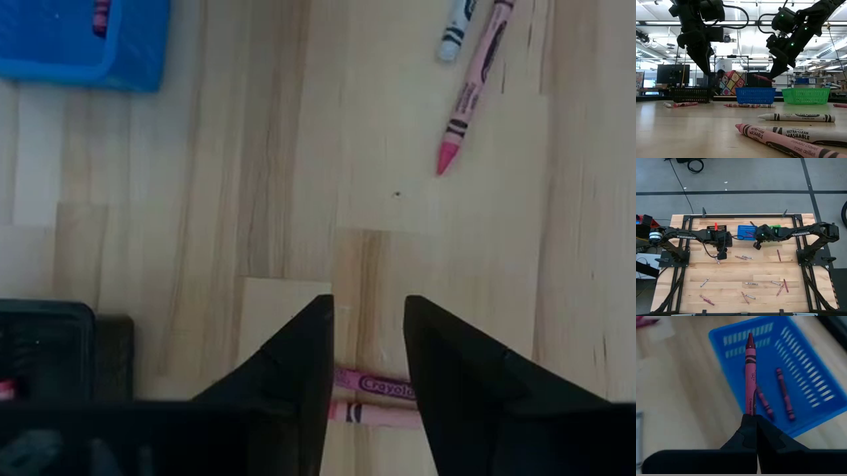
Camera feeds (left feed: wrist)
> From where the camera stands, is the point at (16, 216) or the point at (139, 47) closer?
The point at (139, 47)
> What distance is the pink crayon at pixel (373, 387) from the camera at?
0.190 m
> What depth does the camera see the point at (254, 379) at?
0.064 m
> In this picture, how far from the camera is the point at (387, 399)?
0.194 m
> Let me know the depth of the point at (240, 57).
0.205 m
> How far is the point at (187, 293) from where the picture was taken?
0.207 m
